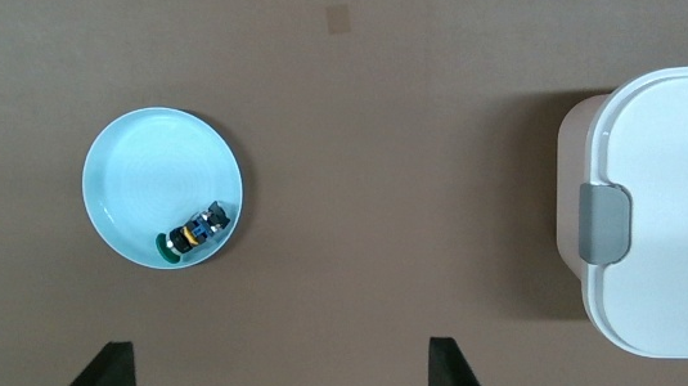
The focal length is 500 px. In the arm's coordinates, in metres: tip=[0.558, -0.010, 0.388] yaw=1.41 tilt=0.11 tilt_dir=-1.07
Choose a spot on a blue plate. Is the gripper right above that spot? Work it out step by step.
Blue plate: at (156, 167)
Spot straight below the gripper: (337, 162)
Offset right in the image ≈ -0.208 m
Offset up in the image ≈ -0.004 m
Image right, in the arm's axes = (cos(yaw), sin(yaw)) = (cos(1.41), sin(1.41)) = (0.160, 0.987)
Image up, in the arm's axes = (-sin(yaw), cos(yaw)) = (-0.987, 0.160)
Move = offset right × image right + offset up × image up = -0.208 × (0.160, 0.987) + (-0.004) × (-0.987, 0.160) = (-0.029, -0.206) m
New position = tip + move = (0.558, -0.010) + (-0.029, -0.206) = (0.529, -0.216) m
Length of the move = √((-0.029)² + (-0.206)²) = 0.208 m
Lined up (within 0.02 m)? 0.208 ≥ 0.02, so no
